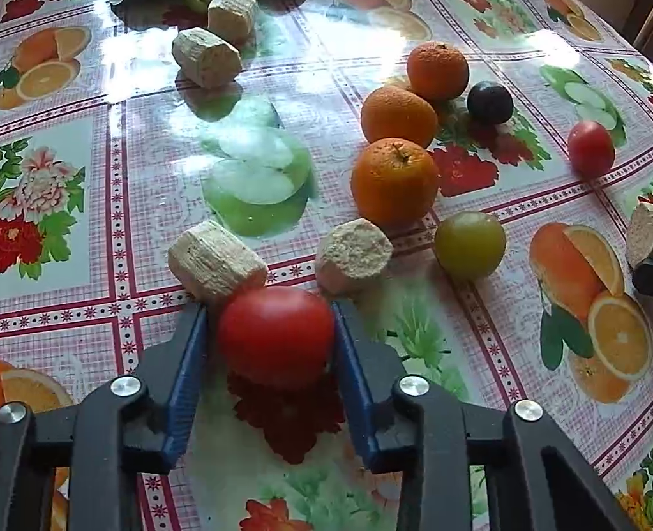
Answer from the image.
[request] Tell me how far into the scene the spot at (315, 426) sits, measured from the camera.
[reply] 11.8 centimetres.
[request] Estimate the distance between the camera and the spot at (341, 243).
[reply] 13.0 centimetres.
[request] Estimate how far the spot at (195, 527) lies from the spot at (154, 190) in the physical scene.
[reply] 13.1 centimetres.
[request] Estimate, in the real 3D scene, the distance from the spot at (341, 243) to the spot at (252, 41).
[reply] 16.4 centimetres.
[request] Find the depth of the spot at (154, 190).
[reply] 15.2 centimetres.
